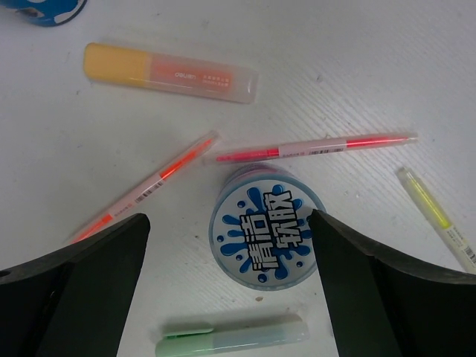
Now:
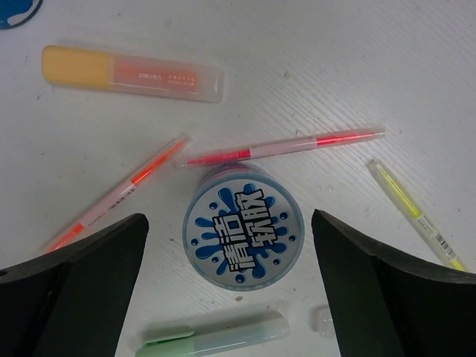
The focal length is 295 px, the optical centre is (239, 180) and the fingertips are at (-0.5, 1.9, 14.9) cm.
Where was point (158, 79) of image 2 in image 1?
[193, 78]
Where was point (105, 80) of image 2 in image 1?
[142, 78]
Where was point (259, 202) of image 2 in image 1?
[286, 204]
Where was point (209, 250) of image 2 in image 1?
[234, 247]
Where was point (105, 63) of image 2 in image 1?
[143, 62]
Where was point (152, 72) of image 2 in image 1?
[187, 72]
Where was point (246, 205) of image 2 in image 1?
[274, 206]
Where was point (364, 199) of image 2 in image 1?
[392, 207]
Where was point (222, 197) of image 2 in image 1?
[250, 196]
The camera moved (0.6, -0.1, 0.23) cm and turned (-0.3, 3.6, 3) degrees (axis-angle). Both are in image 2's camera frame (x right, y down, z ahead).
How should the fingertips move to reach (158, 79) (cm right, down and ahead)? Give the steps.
Same point in image 1: (193, 78)
Lens distortion: small
With the camera's turn undone = (193, 78) rotated by (0.3, -3.6, -3) degrees = (168, 78)
Disparity in x = 168 - 158 = 10 px
Pixels from centre = 168 - 239 = -71 px
Depth = (focal length × move right - pixels from centre × move ahead) / disparity = (295 × 0.6 - (-71) × 0.23) / 10 = (177 - (-16.33)) / 10 = 193.33 / 10 = 19.3 cm
Right of the camera = (x - centre x) × depth / focal length = (158 - 239) × 19.3 / 295 = -5.3 cm
Down from the camera = (y - centre y) × depth / focal length = (79 - 180) × 19.3 / 295 = -6.6 cm
From the fingertips = (right, down, depth) - fingertips = (-5.3, -6.6, 19.3) - (-0.5, 1.9, 14.9) = (-4.8, -8.5, 4.4) cm
If I closed now, would that point be between the fingertips? no
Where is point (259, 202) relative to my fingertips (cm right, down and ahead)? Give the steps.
Same point in image 1: (286, 204)
Lens distortion: small, but the point shifts too little to triangulate reliably
Estimated depth ≈ 15.1 cm
Right of the camera = (x - centre x) × depth / focal length = (259 - 239) × 15.1 / 295 = 1.0 cm
Down from the camera = (y - centre y) × depth / focal length = (202 - 180) × 15.1 / 295 = 1.1 cm
From the fingertips = (right, down, depth) - fingertips = (1.0, 1.1, 15.1) - (-0.5, 1.9, 14.9) = (1.5, -0.8, 0.2) cm
If I closed now, would that point be between the fingertips? maybe
